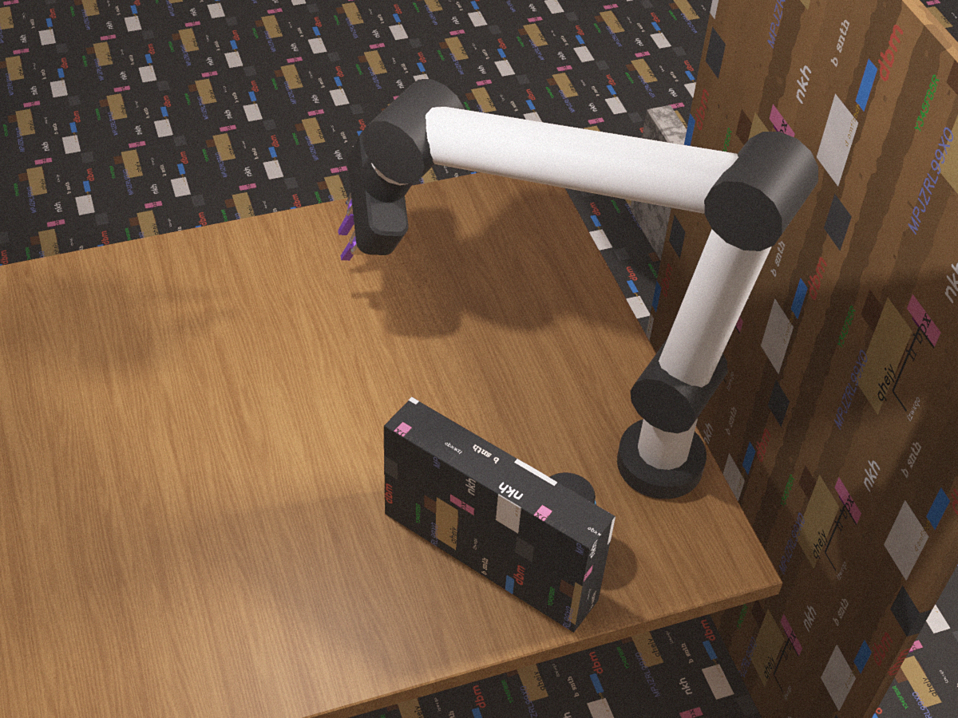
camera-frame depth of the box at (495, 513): 157 cm
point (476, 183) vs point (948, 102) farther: point (476, 183)
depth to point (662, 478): 174 cm
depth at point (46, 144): 342 cm
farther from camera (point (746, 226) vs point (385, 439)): point (385, 439)
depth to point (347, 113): 355 cm
